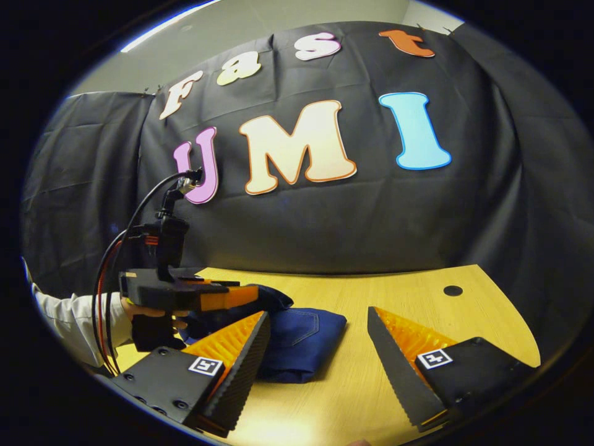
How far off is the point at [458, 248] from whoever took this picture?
48.4 cm
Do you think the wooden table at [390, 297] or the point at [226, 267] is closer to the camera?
the wooden table at [390, 297]
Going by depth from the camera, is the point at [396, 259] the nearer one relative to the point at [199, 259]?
yep
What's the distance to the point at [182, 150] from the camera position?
70.1 cm
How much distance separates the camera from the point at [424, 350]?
6.7 cm
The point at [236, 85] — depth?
61.8 cm
